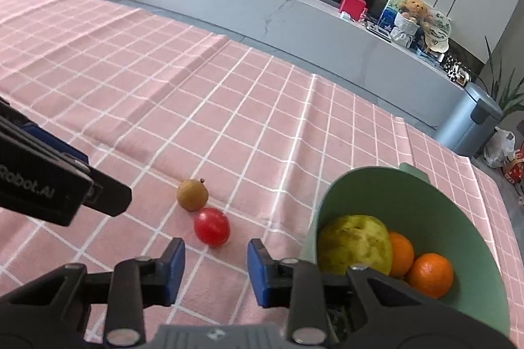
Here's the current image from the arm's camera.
<question>In the real world, how wide is the brown fruit?</question>
<answer>roughly 2.6 cm</answer>
<question>Hey, how wide's the red tomato?</question>
<answer>roughly 2.9 cm</answer>
<question>Give me the depth of the brown fruit.</question>
<answer>roughly 24.4 cm</answer>
<question>Compute the depth of the yellow-green pear in camera coordinates.</question>
<answer>roughly 18.8 cm</answer>
<question>Which object, the red tomato or the pink checked tablecloth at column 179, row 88, has more distance to the camera?</question>
<answer>the pink checked tablecloth</answer>
<question>What's the depth of the green bowl in this frame?</question>
<answer>roughly 22.4 cm</answer>
